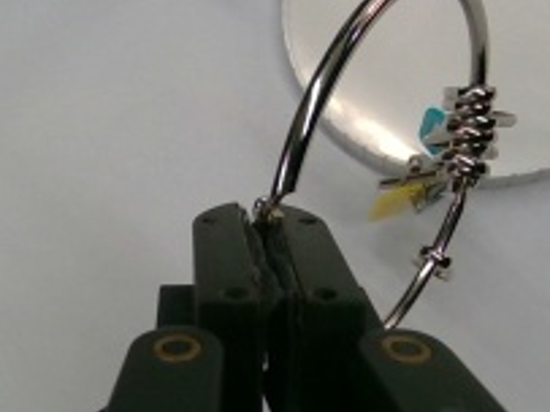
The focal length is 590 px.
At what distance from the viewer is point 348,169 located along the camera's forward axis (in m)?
0.28

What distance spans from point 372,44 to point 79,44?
0.523 feet

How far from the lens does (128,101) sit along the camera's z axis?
0.30 metres

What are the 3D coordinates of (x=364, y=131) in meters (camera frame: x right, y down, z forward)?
(0.038, -0.032, 0.264)

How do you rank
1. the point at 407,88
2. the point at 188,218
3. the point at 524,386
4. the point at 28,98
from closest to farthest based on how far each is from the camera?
the point at 524,386 < the point at 407,88 < the point at 188,218 < the point at 28,98

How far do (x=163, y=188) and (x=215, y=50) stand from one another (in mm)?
76

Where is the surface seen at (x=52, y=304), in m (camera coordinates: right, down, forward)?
(-0.114, 0.051, 0.290)

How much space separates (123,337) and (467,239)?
16.3cm

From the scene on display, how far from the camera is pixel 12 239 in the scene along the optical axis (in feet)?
0.99

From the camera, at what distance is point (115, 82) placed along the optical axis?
1.015 ft

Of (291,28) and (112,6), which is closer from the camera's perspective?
(291,28)

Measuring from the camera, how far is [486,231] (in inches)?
10.15

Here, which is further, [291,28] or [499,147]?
[291,28]

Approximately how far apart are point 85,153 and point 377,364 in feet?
0.86

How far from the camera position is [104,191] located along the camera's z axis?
0.976 ft

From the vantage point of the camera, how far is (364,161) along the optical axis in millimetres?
274

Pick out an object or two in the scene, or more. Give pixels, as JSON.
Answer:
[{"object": "metal ring", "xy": [364, 98]}]

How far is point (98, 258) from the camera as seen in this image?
0.953 ft
